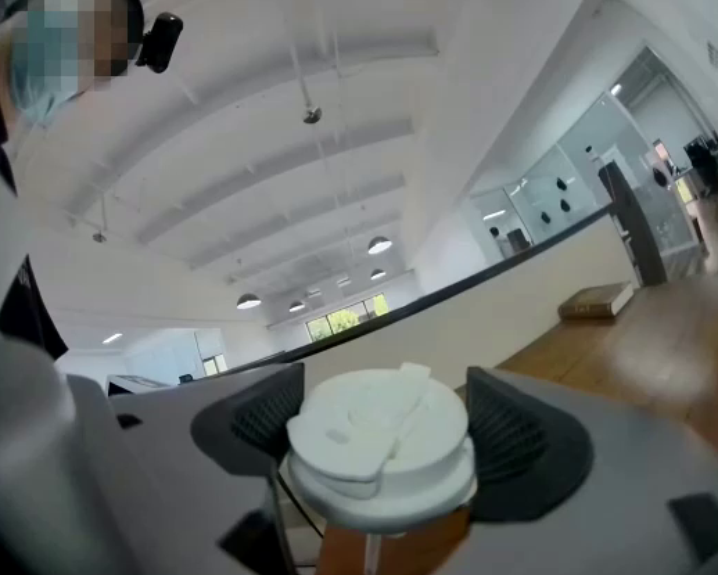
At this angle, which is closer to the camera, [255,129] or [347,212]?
[255,129]

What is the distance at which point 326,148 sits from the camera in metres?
2.829

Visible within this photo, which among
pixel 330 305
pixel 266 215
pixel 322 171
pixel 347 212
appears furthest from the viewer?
pixel 330 305

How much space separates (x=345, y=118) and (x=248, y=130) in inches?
52.28

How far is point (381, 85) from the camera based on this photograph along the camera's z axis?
77.78 inches

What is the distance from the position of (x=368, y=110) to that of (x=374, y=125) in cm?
33.2

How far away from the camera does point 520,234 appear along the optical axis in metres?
2.025

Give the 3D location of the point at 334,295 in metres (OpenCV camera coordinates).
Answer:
(-0.739, 0.258, 6.400)

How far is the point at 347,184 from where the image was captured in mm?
3778

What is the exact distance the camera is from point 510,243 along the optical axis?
2121mm

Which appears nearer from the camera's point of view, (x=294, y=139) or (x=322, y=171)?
(x=294, y=139)

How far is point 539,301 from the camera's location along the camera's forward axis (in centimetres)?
57.9

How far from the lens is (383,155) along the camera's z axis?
3331 mm

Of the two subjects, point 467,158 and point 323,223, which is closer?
point 467,158

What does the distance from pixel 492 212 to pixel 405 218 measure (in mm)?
2405

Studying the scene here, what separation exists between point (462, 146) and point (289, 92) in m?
2.288

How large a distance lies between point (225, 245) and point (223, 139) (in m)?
2.476

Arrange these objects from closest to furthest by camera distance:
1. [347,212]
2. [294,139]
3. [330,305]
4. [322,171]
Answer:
1. [294,139]
2. [322,171]
3. [347,212]
4. [330,305]

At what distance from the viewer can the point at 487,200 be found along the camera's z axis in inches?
134.63

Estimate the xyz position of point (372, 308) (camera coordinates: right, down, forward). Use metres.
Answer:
(0.386, 0.625, 6.241)

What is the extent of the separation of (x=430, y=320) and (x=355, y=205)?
4.103m

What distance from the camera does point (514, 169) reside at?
2.949m

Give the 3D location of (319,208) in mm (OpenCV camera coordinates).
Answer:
(-840, -1613, 4123)
